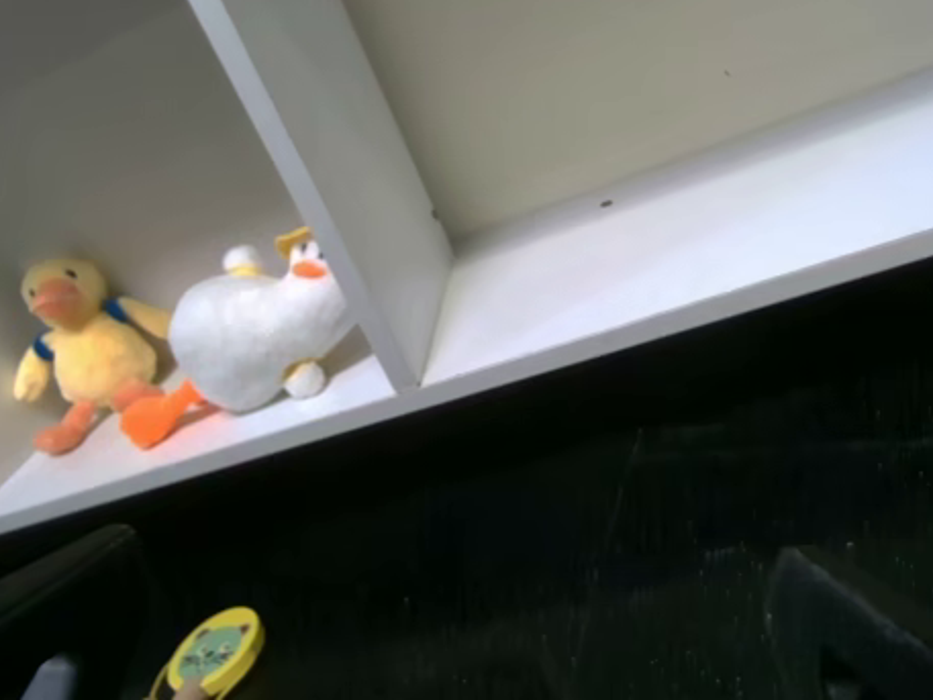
Operator: Would choosing the yellow duck plush at (76,343) be an error if the request was for whichever of the yellow duck plush at (76,343) and the white goose plush at (258,333) is further left in the image?
Robot: no
Operator: Suppose the yellow duck plush at (76,343) and the white goose plush at (258,333) swapped spots. In the image, which side of the yellow duck plush at (76,343) would the white goose plush at (258,333) then be on: left or right?
Robot: left
